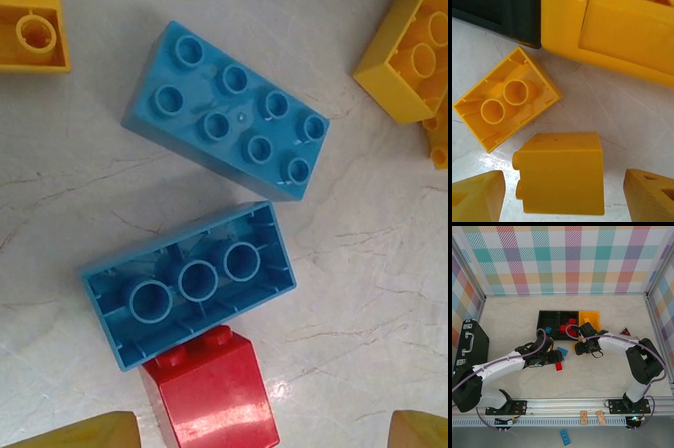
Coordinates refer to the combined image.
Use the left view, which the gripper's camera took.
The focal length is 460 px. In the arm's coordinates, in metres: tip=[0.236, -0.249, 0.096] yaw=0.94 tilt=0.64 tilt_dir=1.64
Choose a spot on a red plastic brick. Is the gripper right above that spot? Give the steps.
Red plastic brick: pixel (208, 407)
Spot straight below the gripper: (184, 376)
Offset right in the image ≈ 0.007 m
Offset up in the image ≈ -0.011 m
Image right, in the arm's axes = (cos(yaw), sin(yaw)) = (cos(0.94), sin(0.94)) = (0.590, 0.808)
Image up, in the arm's axes = (-sin(yaw), cos(yaw)) = (-0.808, 0.590)
Move = offset right × image right + offset up × image up = 0.007 × (0.590, 0.808) + (-0.011) × (-0.808, 0.590) = (0.013, -0.001) m
Goal = tip + move = (0.236, -0.249) + (0.013, -0.001) = (0.249, -0.250) m
Length of the move = √(0.013² + (-0.001)²) = 0.013 m
Lined up (within 0.02 m)? 0.013 < 0.02, so yes
